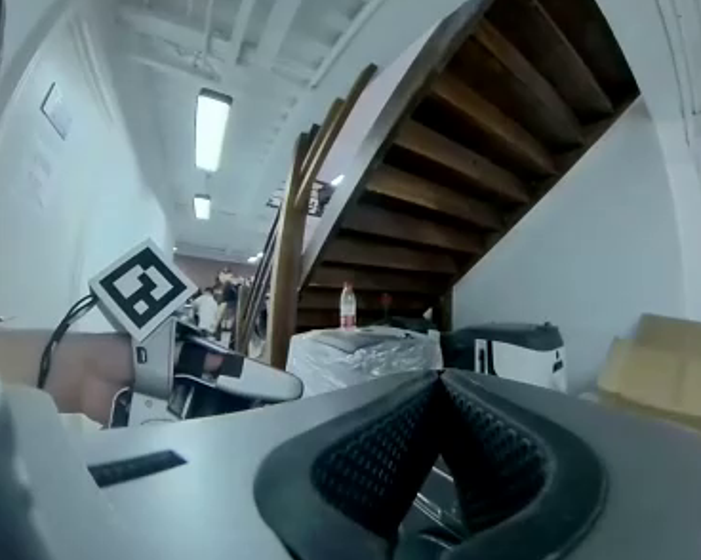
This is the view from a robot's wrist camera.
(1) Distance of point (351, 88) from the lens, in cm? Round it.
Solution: 129 centimeters.
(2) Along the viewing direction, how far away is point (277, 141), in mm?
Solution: 2301 millimeters.
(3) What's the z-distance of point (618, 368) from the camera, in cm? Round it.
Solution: 81 centimeters.
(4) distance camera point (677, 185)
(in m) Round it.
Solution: 0.88 meters.
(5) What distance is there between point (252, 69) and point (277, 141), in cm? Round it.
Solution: 104 centimeters.
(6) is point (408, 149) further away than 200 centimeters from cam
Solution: No.
